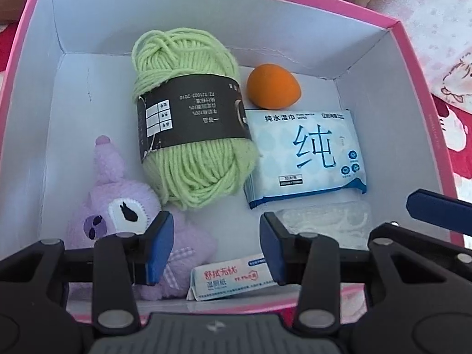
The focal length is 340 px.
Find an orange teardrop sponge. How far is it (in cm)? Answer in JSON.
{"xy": [273, 86], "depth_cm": 28.5}
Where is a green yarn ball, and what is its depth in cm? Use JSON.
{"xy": [193, 118], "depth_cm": 20.7}
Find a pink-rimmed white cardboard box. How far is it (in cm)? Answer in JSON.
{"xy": [28, 50], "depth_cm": 17.1}
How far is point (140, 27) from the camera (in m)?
0.255
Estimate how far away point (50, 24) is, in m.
0.219
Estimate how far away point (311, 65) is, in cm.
32.3
